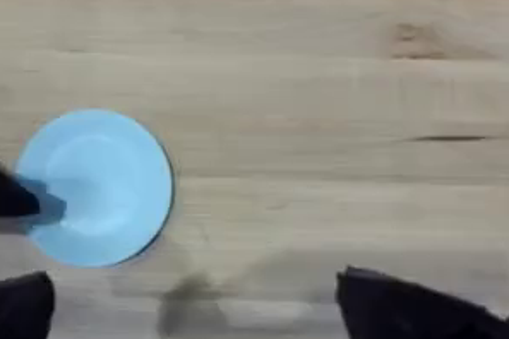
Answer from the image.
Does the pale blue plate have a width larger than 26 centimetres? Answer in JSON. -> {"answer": false}
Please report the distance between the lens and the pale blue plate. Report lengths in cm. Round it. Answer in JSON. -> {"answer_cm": 45}
